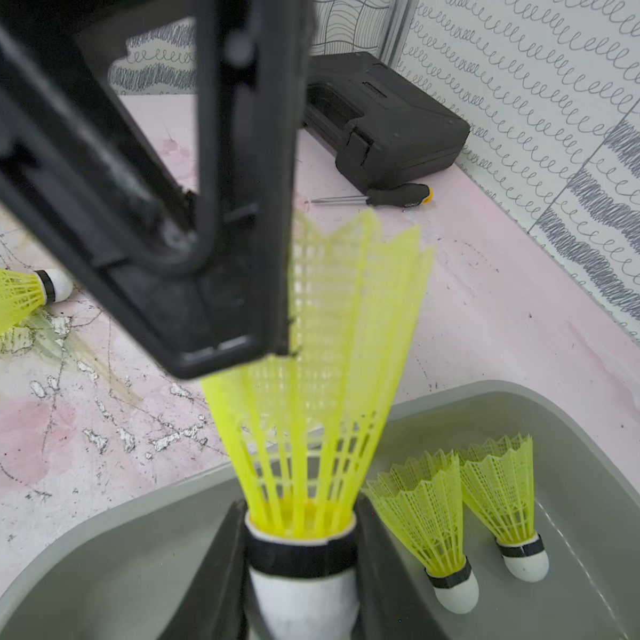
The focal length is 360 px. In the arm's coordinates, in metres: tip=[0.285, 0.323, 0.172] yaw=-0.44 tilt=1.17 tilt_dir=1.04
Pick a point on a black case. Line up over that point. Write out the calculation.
Black case: pixel (390, 129)
Where the gripper would land: (296, 517)
Offset right in the picture ≈ 0.130 m
Offset up in the picture ≈ 0.423 m
Picture right, in the arm's axes = (cos(yaw), sin(yaw)) = (cos(-0.44), sin(-0.44)) = (0.905, -0.426)
Picture up, in the arm's axes = (-sin(yaw), cos(yaw)) = (0.426, 0.905)
Move = offset right · picture right + offset up · picture up = 0.130 · (0.905, -0.426) + 0.423 · (0.426, 0.905) = (0.298, 0.327) m
Target = tip + move = (0.285, 0.323) + (0.298, 0.327) = (0.583, 0.650) m
Distance to move = √(0.298² + 0.327²) = 0.442 m
Already lined up (within 0.02 m)? 0.442 ≥ 0.02, so no
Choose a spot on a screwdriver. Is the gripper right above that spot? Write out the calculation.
Screwdriver: pixel (411, 194)
Where the gripper would land: (296, 517)
Offset right in the picture ≈ 0.170 m
Offset up in the picture ≈ 0.374 m
Picture right, in the arm's axes = (cos(yaw), sin(yaw)) = (cos(-0.44), sin(-0.44)) = (0.905, -0.426)
Picture up, in the arm's axes = (-sin(yaw), cos(yaw)) = (0.426, 0.905)
Move = offset right · picture right + offset up · picture up = 0.170 · (0.905, -0.426) + 0.374 · (0.426, 0.905) = (0.313, 0.266) m
Target = tip + move = (0.285, 0.323) + (0.313, 0.266) = (0.598, 0.589) m
Distance to move = √(0.313² + 0.266²) = 0.411 m
Lined up (within 0.02 m)? 0.411 ≥ 0.02, so no
